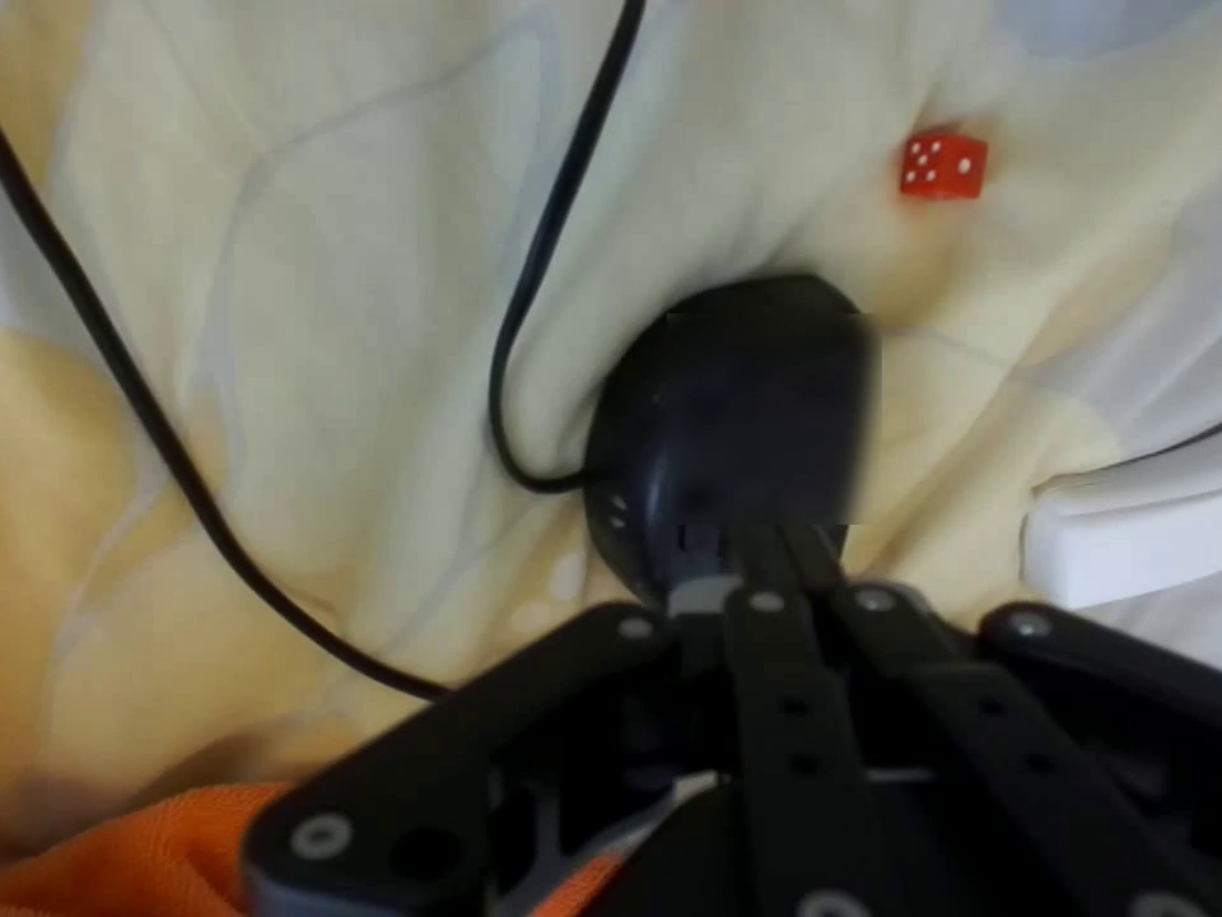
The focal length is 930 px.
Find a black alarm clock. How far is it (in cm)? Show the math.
Location: (702, 408)
Edge pixels: (583, 491), (873, 368)
Size in the image = √((873 − 583)² + (491 − 368)²) = 315 px
Physical size ≈ 7.9 cm
Depth = focal length × physical size / size in the image = 930 × 7.9 / 315 = 23.3 cm
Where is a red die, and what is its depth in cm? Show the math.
Location: (943, 166)
Edge pixels: (902, 159), (984, 172)
Size in the image = √((984 − 902)² + (172 − 159)²) = 83 px
Physical size ≈ 2.2 cm
Depth = focal length × physical size / size in the image = 930 × 2.2 / 83 = 24.7 cm
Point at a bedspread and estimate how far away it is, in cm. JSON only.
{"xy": [378, 280], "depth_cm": 21.5}
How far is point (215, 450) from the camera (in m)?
0.222
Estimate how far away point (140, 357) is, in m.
0.208
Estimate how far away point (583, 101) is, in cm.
21.1
